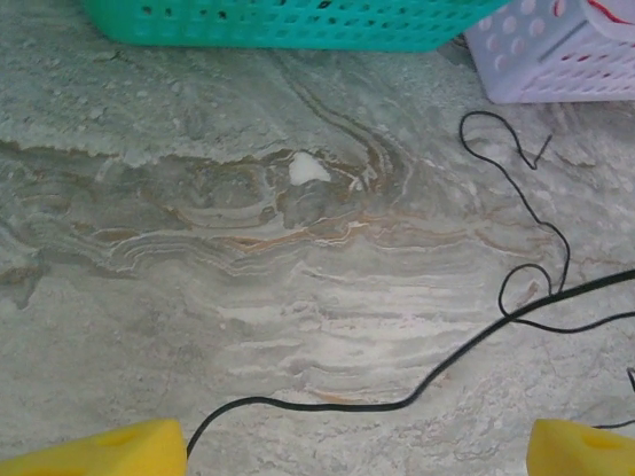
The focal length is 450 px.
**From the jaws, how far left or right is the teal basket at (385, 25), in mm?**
Roughly 15 millimetres right.

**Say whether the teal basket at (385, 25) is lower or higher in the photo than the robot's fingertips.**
In the photo, the teal basket at (385, 25) appears higher than the robot's fingertips.

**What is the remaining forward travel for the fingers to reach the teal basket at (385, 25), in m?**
Approximately 0.195 metres.

